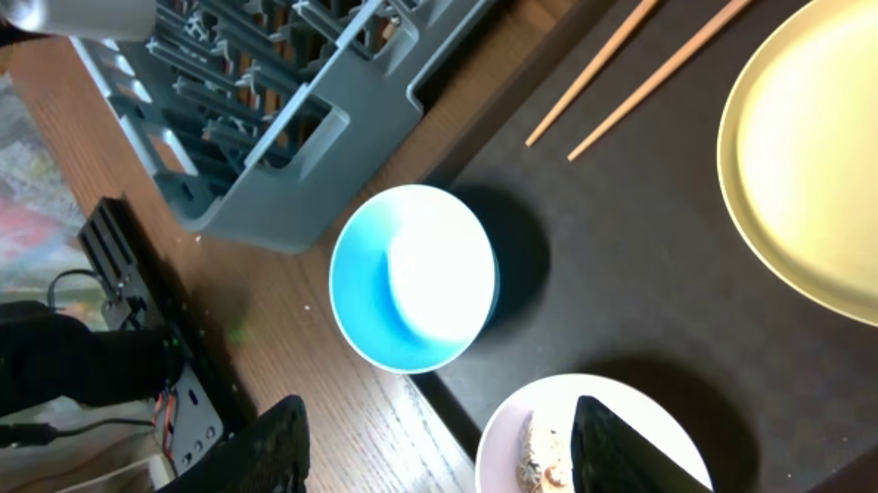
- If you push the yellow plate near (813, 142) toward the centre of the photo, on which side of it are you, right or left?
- right
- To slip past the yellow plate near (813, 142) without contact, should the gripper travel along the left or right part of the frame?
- left
